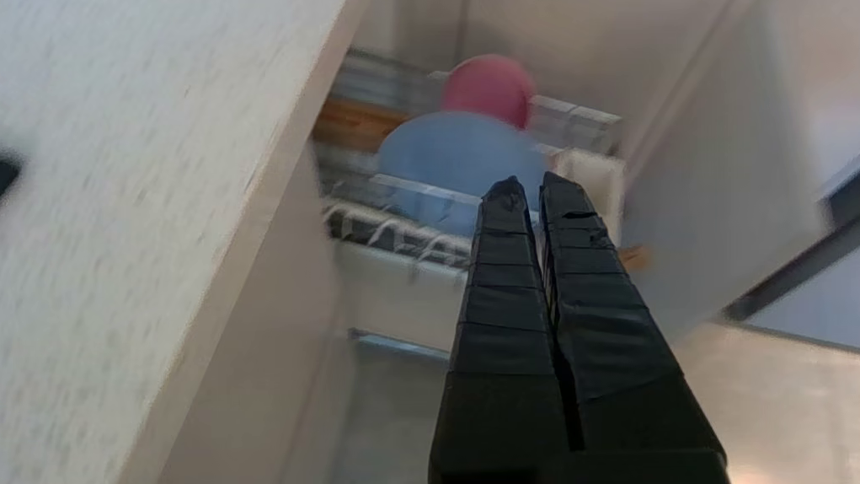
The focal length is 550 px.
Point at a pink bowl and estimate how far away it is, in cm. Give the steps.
Position in the image: (490, 84)
Endpoints: (449, 77), (531, 97)
Size in pixels = √((531 - 449)² + (97 - 77)²) = 84 px
Actual size ≈ 10.3 cm
Depth = focal length × actual size / size in pixels = 550 × 10.3 / 84 = 67.4 cm
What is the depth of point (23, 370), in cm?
22.0
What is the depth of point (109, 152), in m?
0.265
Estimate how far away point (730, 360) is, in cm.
115.9
